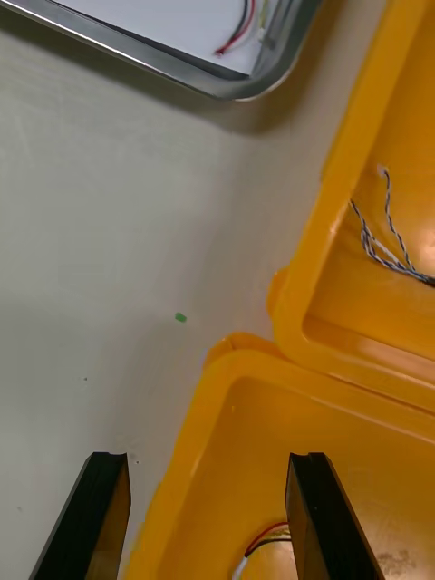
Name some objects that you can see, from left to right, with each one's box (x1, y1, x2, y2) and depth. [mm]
1. metal tray: [0, 0, 322, 101], 211 mm
2. white paper sheet: [56, 0, 262, 73], 226 mm
3. yellow plastic bin: [125, 339, 435, 580], 261 mm
4. small green piece: [175, 313, 187, 323], 249 mm
5. red and black wire: [215, 0, 256, 55], 225 mm
6. yellow plastic bin: [268, 0, 435, 411], 244 mm

